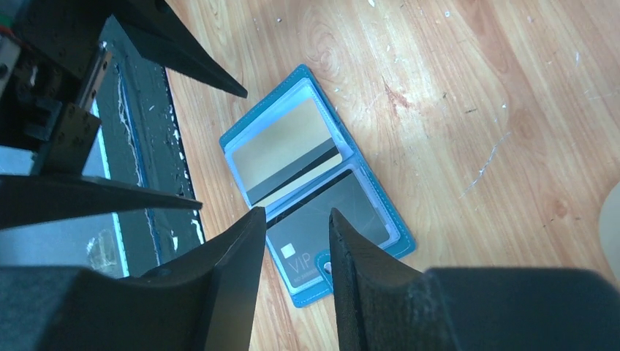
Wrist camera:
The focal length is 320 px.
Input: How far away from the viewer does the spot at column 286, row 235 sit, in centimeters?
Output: 23.7
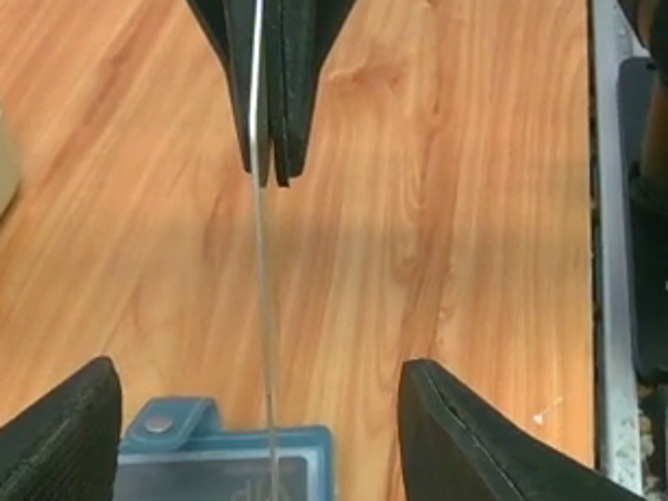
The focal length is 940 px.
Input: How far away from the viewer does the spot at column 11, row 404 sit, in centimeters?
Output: 36.1
